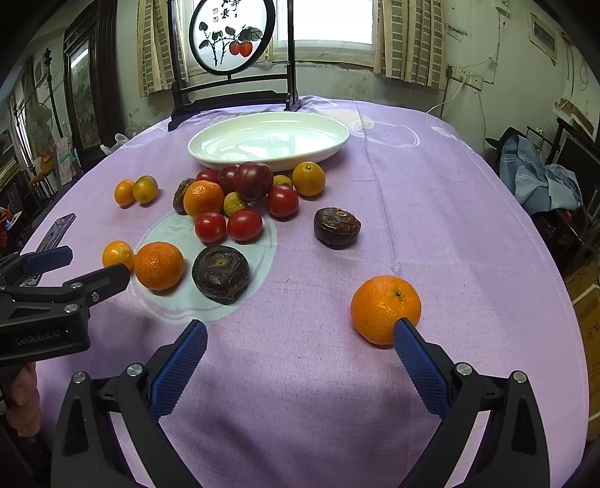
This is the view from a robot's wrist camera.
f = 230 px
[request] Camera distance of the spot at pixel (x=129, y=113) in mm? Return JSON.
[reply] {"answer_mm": 1079}
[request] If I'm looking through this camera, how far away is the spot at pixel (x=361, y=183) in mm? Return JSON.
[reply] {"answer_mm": 271}
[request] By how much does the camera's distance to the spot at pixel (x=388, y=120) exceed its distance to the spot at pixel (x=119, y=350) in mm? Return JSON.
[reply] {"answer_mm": 317}
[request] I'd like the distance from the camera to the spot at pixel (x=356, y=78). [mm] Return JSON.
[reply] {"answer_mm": 868}
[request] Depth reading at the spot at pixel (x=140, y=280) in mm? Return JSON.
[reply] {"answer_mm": 154}
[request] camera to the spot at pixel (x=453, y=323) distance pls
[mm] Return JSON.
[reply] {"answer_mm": 143}
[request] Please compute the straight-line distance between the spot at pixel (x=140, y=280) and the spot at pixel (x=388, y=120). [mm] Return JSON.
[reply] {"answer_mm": 559}
